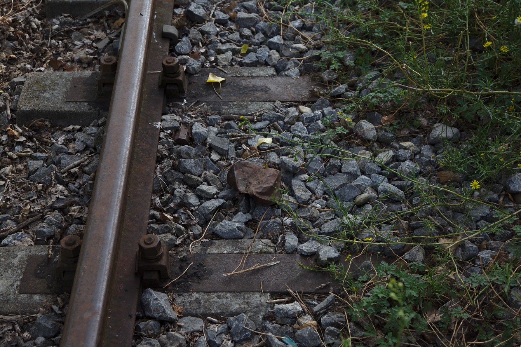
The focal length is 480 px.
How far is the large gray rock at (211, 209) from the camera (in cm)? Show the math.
Edges: (204, 217), (223, 199)
Physical size ≈ 13.4 cm
Size in pixels = √((223 − 204)² + (217 − 199)²) = 26 px
Distance from the camera = focal length × physical size ÷ size in pixels = 480 × 13.4 ÷ 26 = 247.4 cm
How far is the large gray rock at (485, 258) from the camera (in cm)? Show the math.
Edges: (474, 263), (497, 252)
Physical size ≈ 11.8 cm
Size in pixels = √((497 − 474)² + (263 − 252)²) = 25 px
Distance from the camera = focal length × physical size ÷ size in pixels = 480 × 11.8 ÷ 25 = 226.6 cm
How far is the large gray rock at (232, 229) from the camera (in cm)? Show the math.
Edges: (213, 229), (246, 229)
Physical size ≈ 16.8 cm
Size in pixels = 246 − 213 = 33 px
Distance from the camera = focal length × physical size ÷ size in pixels = 480 × 16.8 ÷ 33 = 244.4 cm
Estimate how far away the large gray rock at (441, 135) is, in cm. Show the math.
Edges: (426, 139), (459, 132)
Physical size ≈ 19.6 cm
Size in pixels = √((459 − 426)² + (139 − 132)²) = 34 px
Distance from the camera = focal length × physical size ÷ size in pixels = 480 × 19.6 ÷ 34 = 276.7 cm
